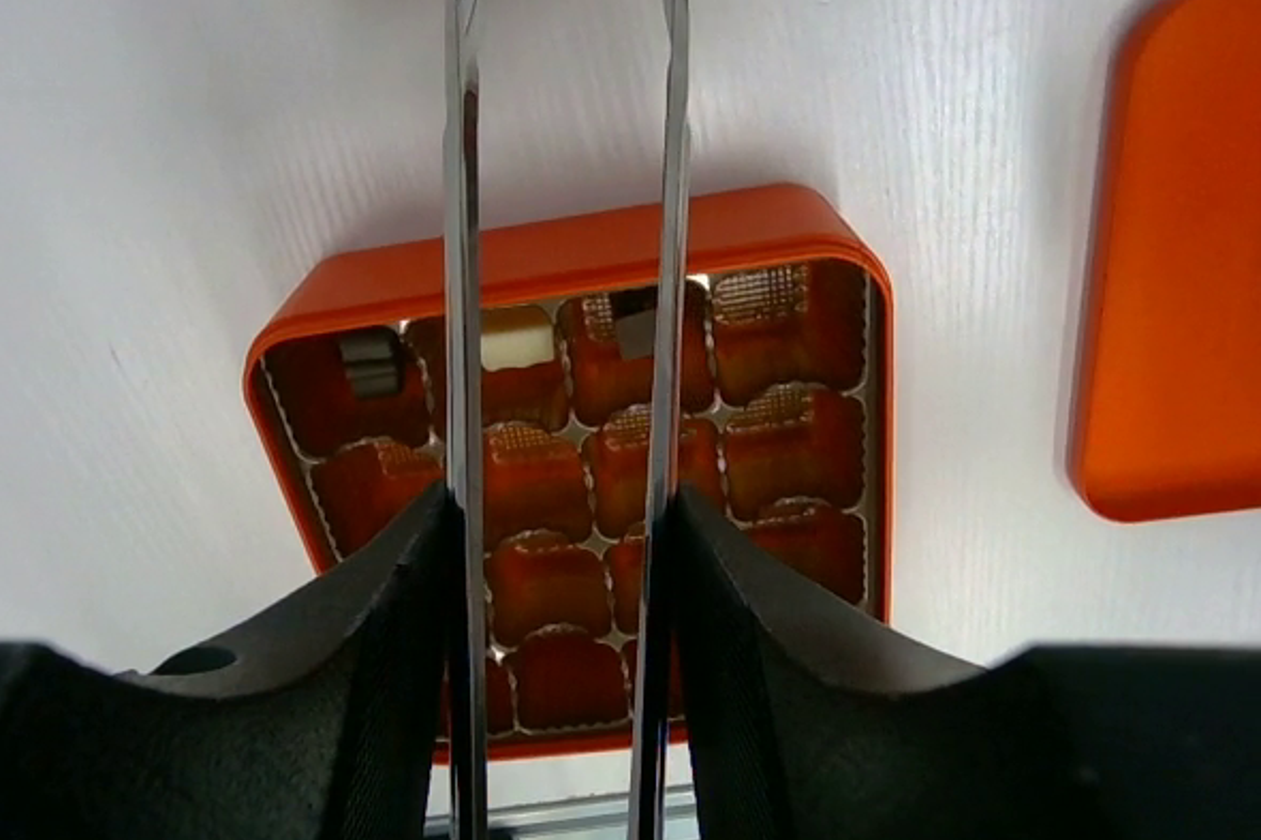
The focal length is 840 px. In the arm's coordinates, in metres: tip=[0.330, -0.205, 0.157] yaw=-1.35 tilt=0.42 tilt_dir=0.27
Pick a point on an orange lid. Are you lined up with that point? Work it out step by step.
Orange lid: pixel (1168, 426)
Spot straight below the gripper: (570, 302)
Offset right in the image ≈ 0.216 m
Offset up in the image ≈ -0.059 m
Image right, in the arm's axes = (cos(yaw), sin(yaw)) = (cos(-1.35), sin(-1.35)) = (0.219, -0.976)
Image up, in the arm's axes = (-sin(yaw), cos(yaw)) = (0.976, 0.219)
Move = offset right · image right + offset up · image up = 0.216 · (0.219, -0.976) + (-0.059) · (0.976, 0.219) = (-0.010, -0.224) m
Target = tip + move = (0.330, -0.205) + (-0.010, -0.224) = (0.320, -0.429) m
Distance to move = √((-0.010)² + (-0.224)²) = 0.224 m
Lined up (within 0.02 m)? 0.224 ≥ 0.02, so no
